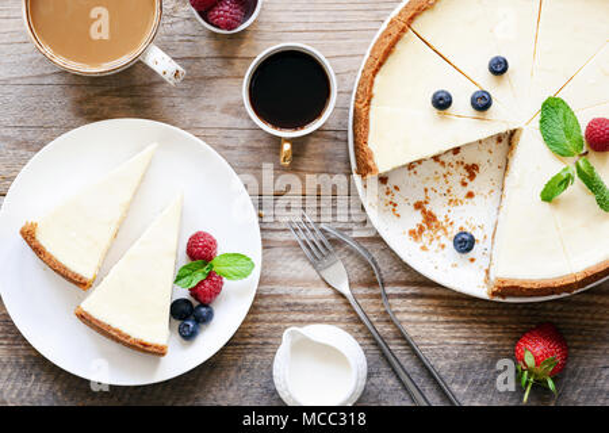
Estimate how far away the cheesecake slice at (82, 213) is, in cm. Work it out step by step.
Edges: (153, 143), (81, 289)
Actual size ≈ 12.3 cm
Apparent size = √((153 − 81)² + (289 − 143)²) = 163 px
Focal length ≈ 1130 px
Distance = focal length × actual size / apparent size = 1130 × 12.3 / 163 = 85.3 cm
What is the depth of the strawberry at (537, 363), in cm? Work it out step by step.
Edges: (526, 331), (526, 402)
Actual size ≈ 5.6 cm
Apparent size = 402 − 331 = 71 px
Distance = focal length × actual size / apparent size = 1130 × 5.6 / 71 = 89.1 cm
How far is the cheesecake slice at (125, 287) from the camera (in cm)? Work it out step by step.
Edges: (176, 197), (160, 355)
Actual size ≈ 12.2 cm
Apparent size = √((176 − 160)² + (355 − 197)²) = 159 px
Distance = focal length × actual size / apparent size = 1130 × 12.2 / 159 = 86.7 cm
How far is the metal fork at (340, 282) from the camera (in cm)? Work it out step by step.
Edges: (291, 219), (430, 405)
Actual size ≈ 18.5 cm
Apparent size = √((430 − 291)² + (405 − 219)²) = 232 px
Distance = focal length × actual size / apparent size = 1130 × 18.5 / 232 = 90.1 cm
